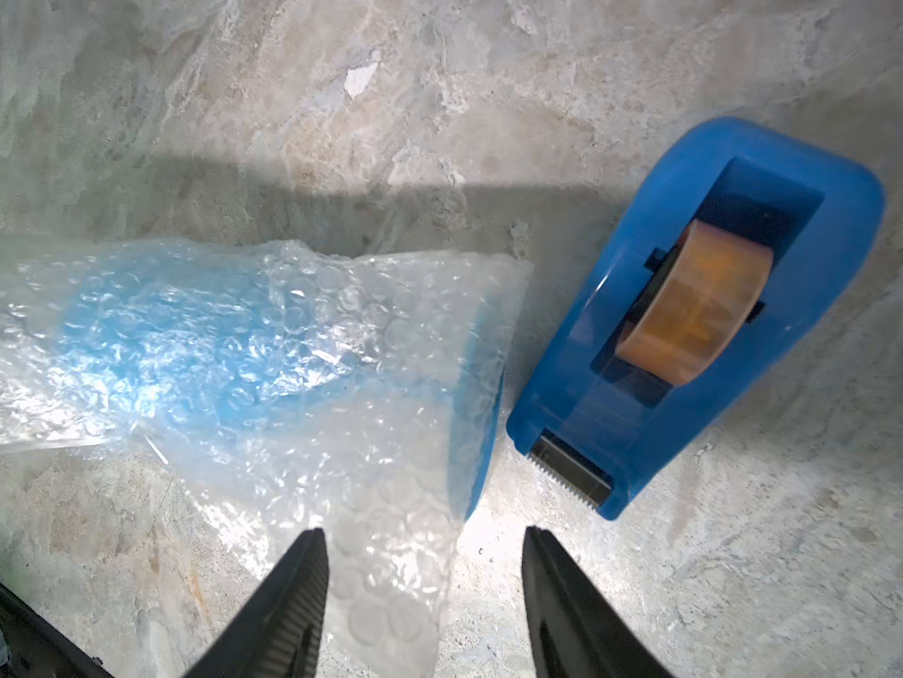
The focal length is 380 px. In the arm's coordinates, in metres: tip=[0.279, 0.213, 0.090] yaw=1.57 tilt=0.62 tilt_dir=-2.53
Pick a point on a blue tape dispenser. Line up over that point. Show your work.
Blue tape dispenser: pixel (704, 311)
Going straight down, the gripper lands at: (485, 465)
Error right in the image ≈ 0.067 m
Error up in the image ≈ 0.057 m
Image right, in the arm's axes = (cos(yaw), sin(yaw)) = (cos(1.57), sin(1.57)) = (0.001, 1.000)
Image up, in the arm's axes = (-sin(yaw), cos(yaw)) = (-1.000, 0.001)
Move = error right × image right + error up × image up = 0.067 × (0.001, 1.000) + 0.057 × (-1.000, 0.001) = (-0.057, 0.067) m
Target = tip + move = (0.279, 0.213) + (-0.057, 0.067) = (0.222, 0.280) m
Distance to move = √((-0.057)² + 0.067²) = 0.088 m
Lined up before the move (within 0.02 m)? 0.088 ≥ 0.02, so no
